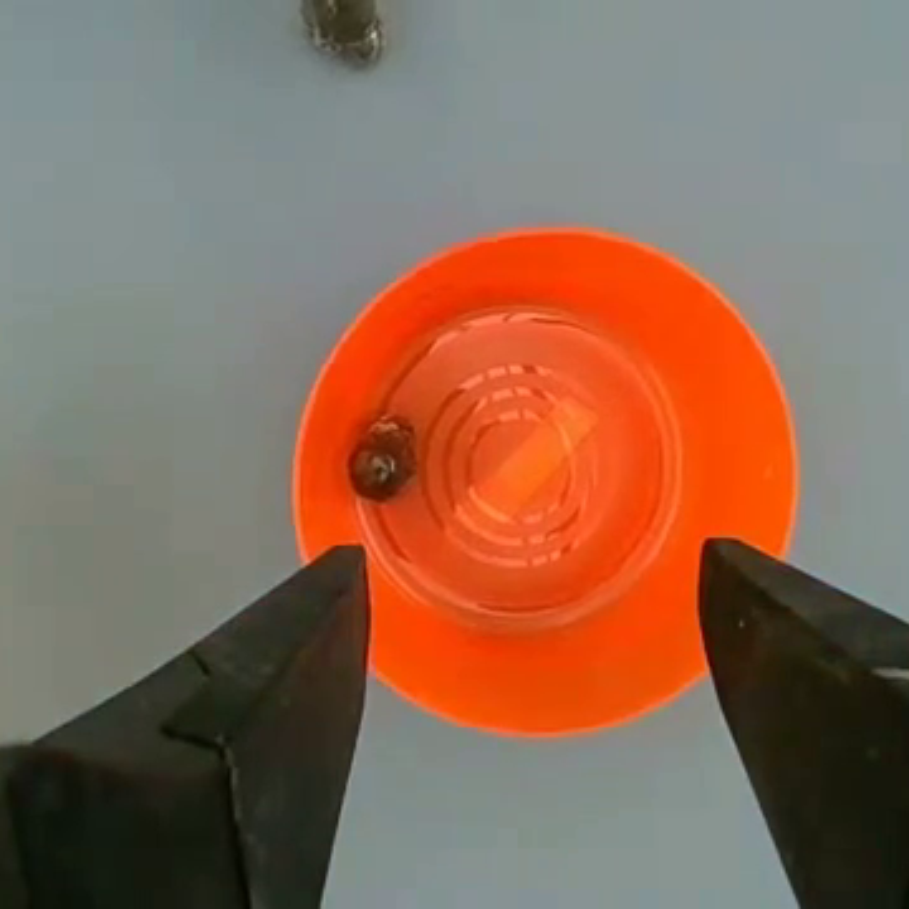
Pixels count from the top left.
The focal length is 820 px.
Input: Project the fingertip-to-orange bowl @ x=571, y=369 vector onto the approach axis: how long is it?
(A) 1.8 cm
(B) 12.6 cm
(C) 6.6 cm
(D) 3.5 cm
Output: (B)
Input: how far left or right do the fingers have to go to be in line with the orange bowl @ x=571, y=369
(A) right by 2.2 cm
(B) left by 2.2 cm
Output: (A)
